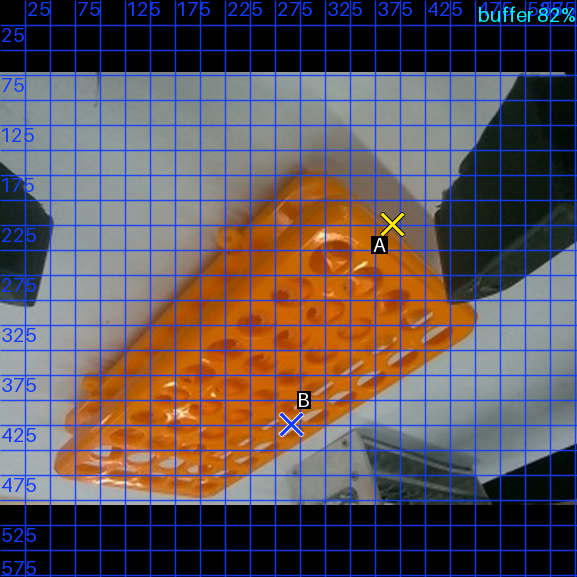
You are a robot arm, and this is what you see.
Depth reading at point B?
Roughly 24.6 centimeters
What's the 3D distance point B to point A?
Roughly 13.6 centimeters
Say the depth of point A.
Roughly 21.8 centimeters
